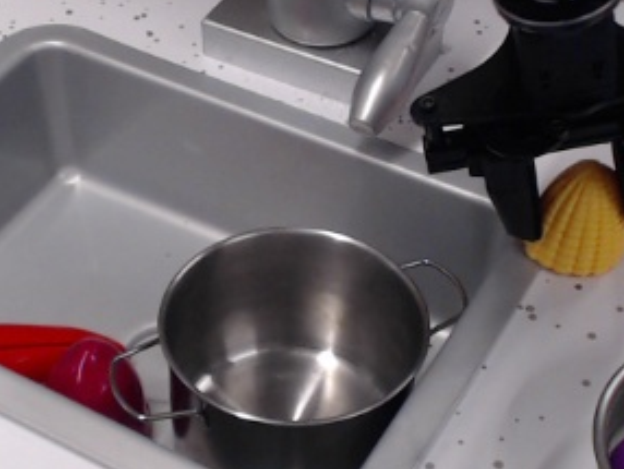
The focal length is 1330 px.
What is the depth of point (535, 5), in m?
0.391
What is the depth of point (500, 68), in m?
0.442
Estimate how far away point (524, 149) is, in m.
0.448
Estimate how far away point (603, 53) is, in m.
0.408
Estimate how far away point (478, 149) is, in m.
0.448
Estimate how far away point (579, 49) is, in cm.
40.6
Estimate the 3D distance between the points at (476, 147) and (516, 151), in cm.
1.4
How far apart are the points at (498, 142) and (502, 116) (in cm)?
1.3
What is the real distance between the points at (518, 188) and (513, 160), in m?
0.014
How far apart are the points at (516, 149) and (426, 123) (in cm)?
3.2
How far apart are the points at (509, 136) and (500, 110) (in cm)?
1.9
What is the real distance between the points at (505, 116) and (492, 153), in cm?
1.5
